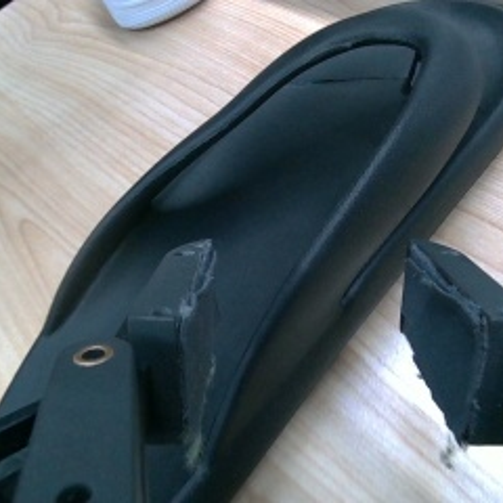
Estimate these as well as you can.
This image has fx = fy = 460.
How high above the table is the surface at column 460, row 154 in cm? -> It's 1.5 centimetres up.
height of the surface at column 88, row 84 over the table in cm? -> It's 0.0 centimetres up.
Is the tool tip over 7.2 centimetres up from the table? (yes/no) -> No
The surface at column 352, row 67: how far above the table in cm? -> Its height is 1.6 centimetres.
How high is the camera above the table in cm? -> It's 15.4 centimetres up.
